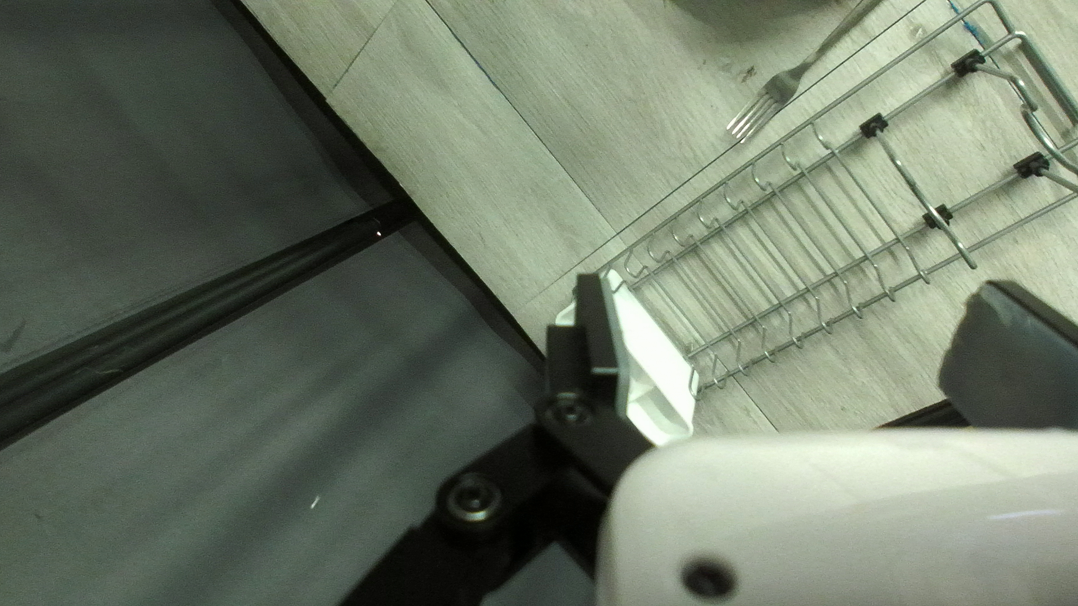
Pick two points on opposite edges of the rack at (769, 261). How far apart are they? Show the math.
True size ≈ 16.3 cm
Edge pixels: (796, 126), (908, 285)
Size in pixels = √((908 − 796)² + (285 − 126)²) = 194 px
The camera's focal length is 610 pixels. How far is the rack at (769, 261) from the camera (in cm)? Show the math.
Depth = focal length × true size / size in pixels = 610 × 16.3 / 194 = 51.3 cm
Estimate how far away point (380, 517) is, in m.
0.492
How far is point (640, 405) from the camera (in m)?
0.555
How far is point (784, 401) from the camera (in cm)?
59.8
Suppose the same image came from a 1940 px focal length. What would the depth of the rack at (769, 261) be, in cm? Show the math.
Depth = focal length × true size / size in pixels = 1940 × 16.3 / 194 = 163.0 cm
